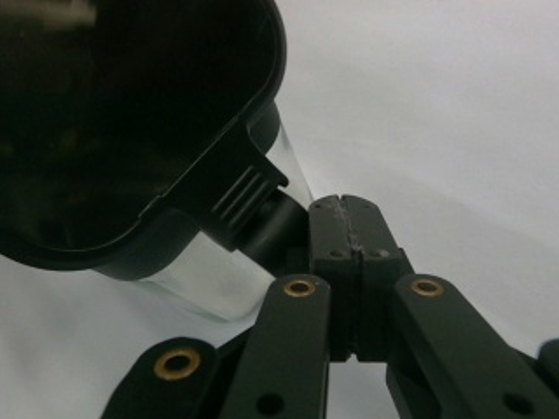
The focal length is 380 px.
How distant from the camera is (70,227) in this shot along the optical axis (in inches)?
4.12

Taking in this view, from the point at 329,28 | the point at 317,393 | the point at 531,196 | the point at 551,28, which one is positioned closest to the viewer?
the point at 317,393

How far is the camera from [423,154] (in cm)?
17.0

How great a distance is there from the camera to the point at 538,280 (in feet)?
0.429

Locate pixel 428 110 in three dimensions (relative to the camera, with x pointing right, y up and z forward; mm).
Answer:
(73, 48, 180)

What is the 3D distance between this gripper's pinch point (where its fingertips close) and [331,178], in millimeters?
74

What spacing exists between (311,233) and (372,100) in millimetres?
131

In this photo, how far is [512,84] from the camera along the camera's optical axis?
0.170m

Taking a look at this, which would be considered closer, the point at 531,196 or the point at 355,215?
the point at 355,215

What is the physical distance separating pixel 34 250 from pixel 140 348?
0.290 feet

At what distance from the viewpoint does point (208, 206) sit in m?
0.091

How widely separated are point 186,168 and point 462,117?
0.136 m

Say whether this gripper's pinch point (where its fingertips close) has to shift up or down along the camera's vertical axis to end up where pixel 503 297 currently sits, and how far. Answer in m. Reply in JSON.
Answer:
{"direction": "down", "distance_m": 0.026}

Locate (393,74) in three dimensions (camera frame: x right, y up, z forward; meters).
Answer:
(0.061, 0.072, 0.198)

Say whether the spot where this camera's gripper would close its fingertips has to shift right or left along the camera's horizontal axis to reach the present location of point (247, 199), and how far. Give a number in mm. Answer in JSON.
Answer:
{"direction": "left", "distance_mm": 25}

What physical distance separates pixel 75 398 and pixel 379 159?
175mm

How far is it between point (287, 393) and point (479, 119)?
165 mm

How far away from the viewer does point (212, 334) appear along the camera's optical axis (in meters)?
0.166

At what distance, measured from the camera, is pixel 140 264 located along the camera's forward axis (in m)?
0.113

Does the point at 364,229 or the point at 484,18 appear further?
the point at 484,18

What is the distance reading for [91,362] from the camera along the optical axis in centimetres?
18.1

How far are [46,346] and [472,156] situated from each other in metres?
0.221

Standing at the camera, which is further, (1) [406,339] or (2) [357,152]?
(2) [357,152]

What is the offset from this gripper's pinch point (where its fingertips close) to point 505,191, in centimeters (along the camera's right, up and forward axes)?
(7.5, 1.4, 3.8)

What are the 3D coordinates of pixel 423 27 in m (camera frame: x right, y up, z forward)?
(0.081, 0.103, 0.206)

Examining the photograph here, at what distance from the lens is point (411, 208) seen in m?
0.161

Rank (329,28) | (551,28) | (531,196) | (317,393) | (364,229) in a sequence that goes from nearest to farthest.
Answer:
(317,393), (364,229), (531,196), (551,28), (329,28)
